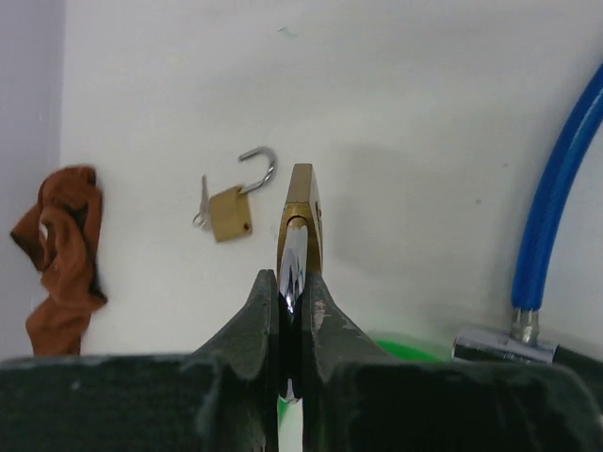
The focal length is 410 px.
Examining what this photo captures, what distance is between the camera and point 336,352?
78 millimetres

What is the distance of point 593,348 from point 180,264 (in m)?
0.295

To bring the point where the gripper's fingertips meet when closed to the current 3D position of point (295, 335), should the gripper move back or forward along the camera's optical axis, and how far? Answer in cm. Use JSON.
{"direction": "back", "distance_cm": 5.3}

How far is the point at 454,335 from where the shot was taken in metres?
0.204

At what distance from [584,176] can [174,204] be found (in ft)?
0.983

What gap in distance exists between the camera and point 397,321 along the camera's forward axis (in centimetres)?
22.3

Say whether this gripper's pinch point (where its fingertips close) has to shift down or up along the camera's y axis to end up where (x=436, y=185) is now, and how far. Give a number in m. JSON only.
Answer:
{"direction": "up", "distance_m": 0.040}

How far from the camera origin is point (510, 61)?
0.187 m

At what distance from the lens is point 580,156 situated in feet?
0.539

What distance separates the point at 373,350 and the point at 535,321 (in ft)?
0.427

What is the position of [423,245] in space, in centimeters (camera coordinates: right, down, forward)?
(6.4, 1.0, 21.4)

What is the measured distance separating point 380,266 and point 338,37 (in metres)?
0.140

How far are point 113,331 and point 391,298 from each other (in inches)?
13.21

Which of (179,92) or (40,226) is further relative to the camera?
(40,226)

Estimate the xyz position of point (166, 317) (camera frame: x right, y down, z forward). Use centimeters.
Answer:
(-12.3, 8.4, 37.0)

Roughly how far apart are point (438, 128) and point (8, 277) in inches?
22.07

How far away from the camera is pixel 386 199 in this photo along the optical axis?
0.228 metres

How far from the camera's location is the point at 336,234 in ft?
0.817

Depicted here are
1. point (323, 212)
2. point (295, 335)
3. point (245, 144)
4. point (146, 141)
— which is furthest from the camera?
point (146, 141)

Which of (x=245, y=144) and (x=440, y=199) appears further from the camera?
(x=245, y=144)

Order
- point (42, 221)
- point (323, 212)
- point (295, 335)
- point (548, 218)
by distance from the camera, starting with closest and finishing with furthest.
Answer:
point (295, 335)
point (548, 218)
point (323, 212)
point (42, 221)

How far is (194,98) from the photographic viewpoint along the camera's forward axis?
0.341 metres

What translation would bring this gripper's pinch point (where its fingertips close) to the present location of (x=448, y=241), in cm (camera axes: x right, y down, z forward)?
(7.7, -1.1, 5.6)

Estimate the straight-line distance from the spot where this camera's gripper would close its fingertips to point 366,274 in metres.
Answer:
0.096

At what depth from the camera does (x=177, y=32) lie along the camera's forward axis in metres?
0.357

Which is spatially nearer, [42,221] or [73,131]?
[42,221]

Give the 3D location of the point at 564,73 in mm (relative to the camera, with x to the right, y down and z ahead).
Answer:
(113, -65, 173)
